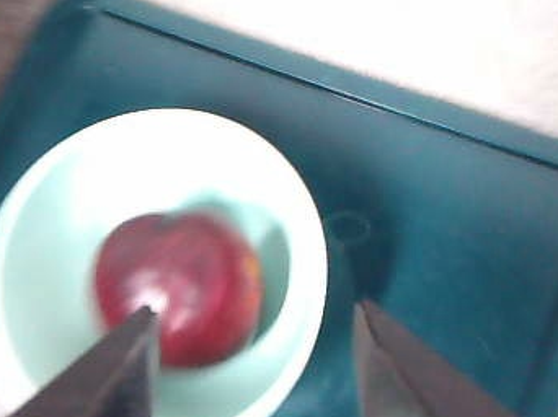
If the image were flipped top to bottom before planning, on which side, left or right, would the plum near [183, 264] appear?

left

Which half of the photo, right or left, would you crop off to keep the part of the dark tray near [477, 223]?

left

